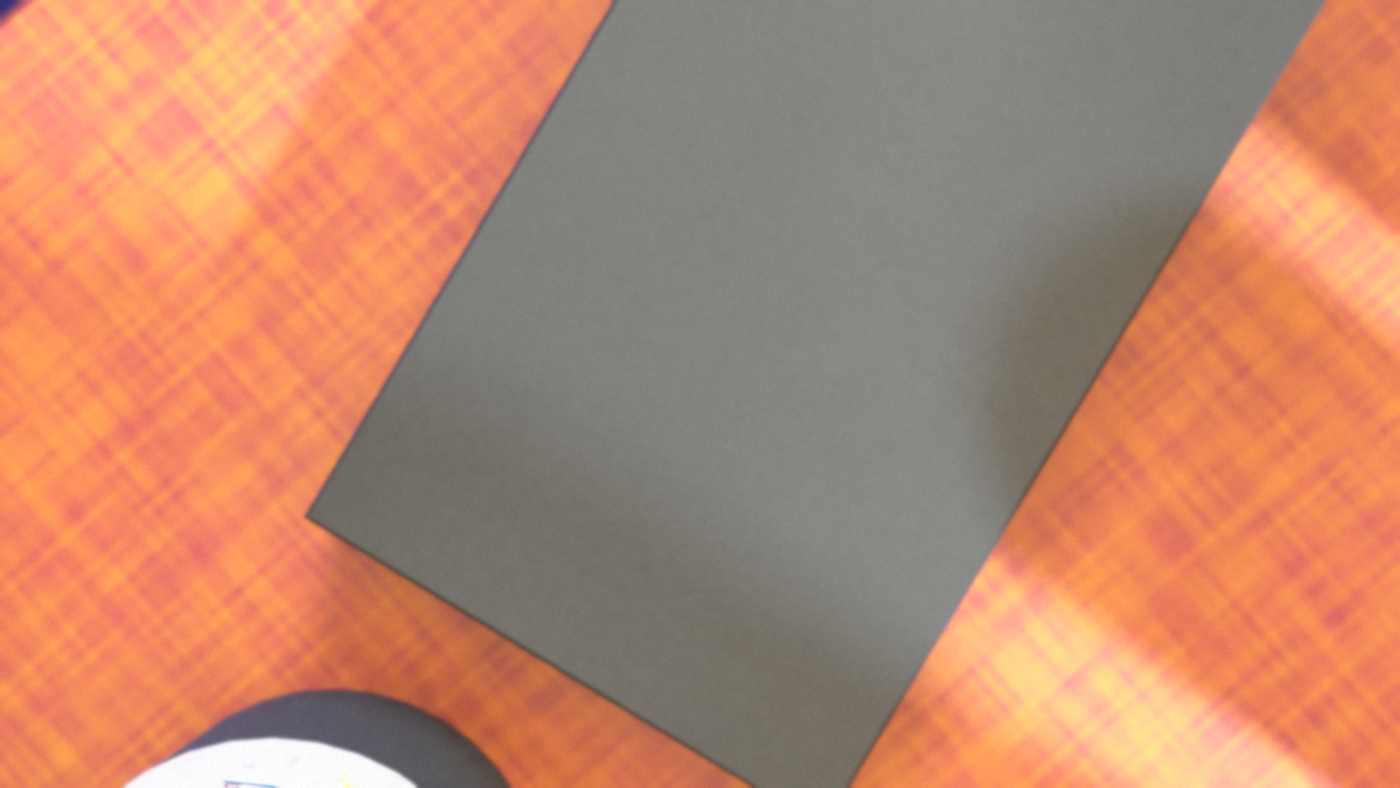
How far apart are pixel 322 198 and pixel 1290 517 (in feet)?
0.59

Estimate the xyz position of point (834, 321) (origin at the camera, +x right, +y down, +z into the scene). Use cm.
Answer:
(2.2, -1.2, 25.2)

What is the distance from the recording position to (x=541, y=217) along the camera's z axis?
25.2 centimetres

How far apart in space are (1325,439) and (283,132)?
19.3 centimetres

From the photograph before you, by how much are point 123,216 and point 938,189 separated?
143mm

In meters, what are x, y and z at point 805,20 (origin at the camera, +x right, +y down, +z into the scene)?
(0.017, -0.060, 0.252)

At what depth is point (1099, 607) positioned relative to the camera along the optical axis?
27.9cm

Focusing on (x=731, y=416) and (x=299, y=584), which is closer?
(x=731, y=416)

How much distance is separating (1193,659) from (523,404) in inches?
5.02

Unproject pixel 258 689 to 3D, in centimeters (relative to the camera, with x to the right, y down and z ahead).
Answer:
(-7.9, 5.3, 27.9)

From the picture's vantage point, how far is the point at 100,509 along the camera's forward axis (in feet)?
0.92

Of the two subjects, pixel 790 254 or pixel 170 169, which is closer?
pixel 790 254

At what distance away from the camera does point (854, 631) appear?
0.25 m

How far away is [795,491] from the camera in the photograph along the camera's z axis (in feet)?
0.83

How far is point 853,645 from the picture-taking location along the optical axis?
253 millimetres

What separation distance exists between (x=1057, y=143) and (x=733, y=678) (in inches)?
3.96

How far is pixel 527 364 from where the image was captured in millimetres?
252

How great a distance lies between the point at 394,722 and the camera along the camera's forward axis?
264mm

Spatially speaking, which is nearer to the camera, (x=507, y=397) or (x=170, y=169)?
(x=507, y=397)

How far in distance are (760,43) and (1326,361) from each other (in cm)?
11.6

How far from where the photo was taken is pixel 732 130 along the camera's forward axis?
0.25 m
